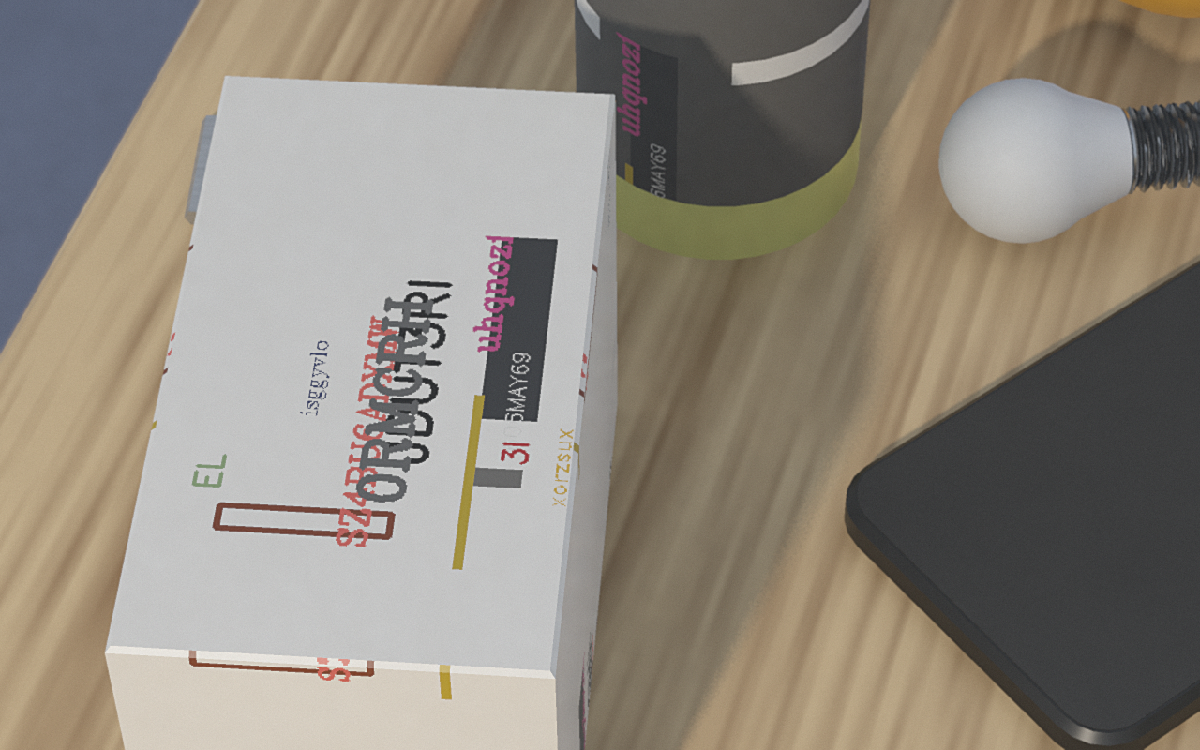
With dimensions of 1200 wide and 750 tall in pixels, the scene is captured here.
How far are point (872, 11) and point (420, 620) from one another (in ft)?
0.794

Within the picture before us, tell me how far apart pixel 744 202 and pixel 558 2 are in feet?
0.268

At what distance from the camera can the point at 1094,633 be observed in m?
0.581

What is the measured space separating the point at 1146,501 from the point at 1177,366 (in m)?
0.033

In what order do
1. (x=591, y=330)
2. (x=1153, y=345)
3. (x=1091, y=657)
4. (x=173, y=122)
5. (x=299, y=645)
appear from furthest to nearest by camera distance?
(x=173, y=122) > (x=1153, y=345) > (x=1091, y=657) > (x=591, y=330) > (x=299, y=645)

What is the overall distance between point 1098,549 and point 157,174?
0.201m

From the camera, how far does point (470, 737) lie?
1.643ft

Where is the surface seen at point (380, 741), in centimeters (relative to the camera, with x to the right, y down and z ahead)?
(-3.3, 5.5, 50.3)

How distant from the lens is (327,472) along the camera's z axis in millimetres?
511

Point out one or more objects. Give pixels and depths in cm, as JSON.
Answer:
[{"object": "bulb", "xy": [1058, 157], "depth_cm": 62.9}]

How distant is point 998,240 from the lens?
65.2cm

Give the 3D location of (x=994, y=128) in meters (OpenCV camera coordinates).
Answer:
(0.074, -0.046, 0.630)

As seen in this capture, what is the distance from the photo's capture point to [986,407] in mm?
614

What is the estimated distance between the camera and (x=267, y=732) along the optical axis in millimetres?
504

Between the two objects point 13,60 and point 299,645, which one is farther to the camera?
point 13,60

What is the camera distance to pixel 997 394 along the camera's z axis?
24.26 inches

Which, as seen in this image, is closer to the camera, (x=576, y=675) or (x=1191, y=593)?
(x=576, y=675)

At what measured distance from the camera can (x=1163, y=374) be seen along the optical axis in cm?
61.9
